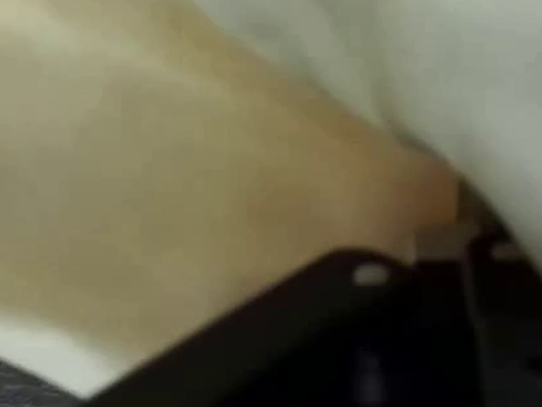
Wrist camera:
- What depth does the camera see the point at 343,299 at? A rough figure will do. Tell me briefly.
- 11 centimetres, roughly.
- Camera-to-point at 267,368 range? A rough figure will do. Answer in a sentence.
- That's 10 centimetres.
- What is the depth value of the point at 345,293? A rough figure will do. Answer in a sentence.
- The point at 345,293 sits about 11 centimetres away.
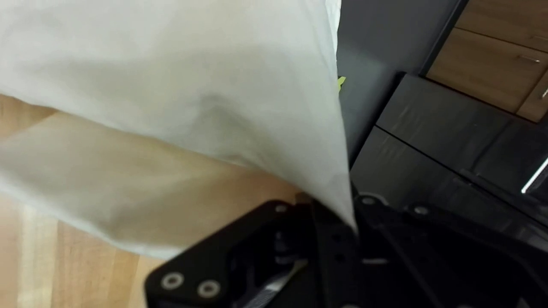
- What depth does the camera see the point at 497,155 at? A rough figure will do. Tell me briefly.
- 161 centimetres, roughly.
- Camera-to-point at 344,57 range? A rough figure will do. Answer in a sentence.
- That's 161 centimetres.
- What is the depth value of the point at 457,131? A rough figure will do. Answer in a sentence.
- The point at 457,131 sits about 175 centimetres away.
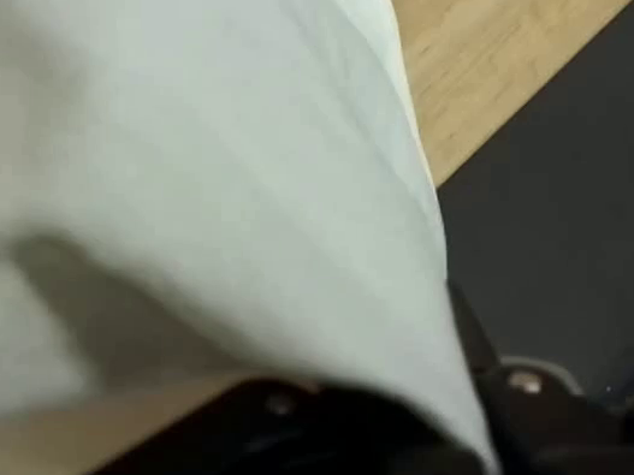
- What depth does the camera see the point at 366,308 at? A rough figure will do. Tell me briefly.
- 13 centimetres, roughly.
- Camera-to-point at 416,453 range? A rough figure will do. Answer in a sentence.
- That's 10 centimetres.
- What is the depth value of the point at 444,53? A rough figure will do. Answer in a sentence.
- The point at 444,53 sits about 39 centimetres away.
